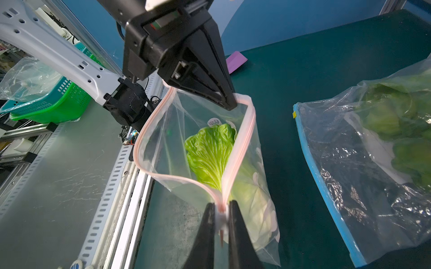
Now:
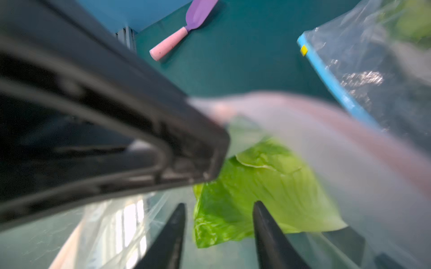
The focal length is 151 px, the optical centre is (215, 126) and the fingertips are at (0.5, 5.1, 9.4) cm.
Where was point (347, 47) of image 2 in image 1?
[321, 123]
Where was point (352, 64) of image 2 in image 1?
[322, 136]
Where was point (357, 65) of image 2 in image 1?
[323, 137]
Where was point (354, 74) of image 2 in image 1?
[319, 143]
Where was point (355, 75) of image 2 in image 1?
[320, 144]
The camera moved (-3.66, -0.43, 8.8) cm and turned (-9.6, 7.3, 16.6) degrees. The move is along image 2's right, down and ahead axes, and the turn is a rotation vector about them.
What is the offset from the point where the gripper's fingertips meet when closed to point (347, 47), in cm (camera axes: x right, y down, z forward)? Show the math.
In image 1: (321, 123)
Lens distortion: small
With the camera's turn undone = (321, 123) rotated by (9.6, -7.3, -16.6) degrees = (289, 72)
Disparity in x = 289 − 347 = -58 px
Pixels from centre = 289 − 215 = 74 px
Depth = (focal length × move right − pixels from centre × move ahead) ÷ disparity = (151 × (-3.66) − 74 × 8.8) ÷ (-58) = (-552.66 − 651.2) ÷ (-58) = -1203.86 ÷ (-58) = 20.8 cm
Right of the camera ≈ 18.3 cm
Down from the camera ≈ -10.1 cm
From the fingertips = (right, down, depth) − fingertips = (18.3, -10.1, 20.8) − (0.5, 5.1, 9.4) = (17.8, -15.2, 11.4) cm
Between the fingers? no
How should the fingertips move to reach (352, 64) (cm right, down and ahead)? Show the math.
In image 1: (322, 136)
Lens distortion: small
With the camera's turn undone = (322, 136) rotated by (9.6, -7.3, -16.6) degrees = (292, 85)
Disparity in x = 292 − 352 = -60 px
Pixels from centre = 292 − 215 = 77 px
Depth = (focal length × move right − pixels from centre × move ahead) ÷ disparity = (151 × (-3.66) − 77 × 8.8) ÷ (-60) = (-552.66 − 677.6) ÷ (-60) = -1230.26 ÷ (-60) = 20.5 cm
Right of the camera ≈ 18.7 cm
Down from the camera ≈ -7.8 cm
From the fingertips = (right, down, depth) − fingertips = (18.7, -7.8, 20.5) − (0.5, 5.1, 9.4) = (18.2, -12.9, 11.1) cm
Between the fingers? no
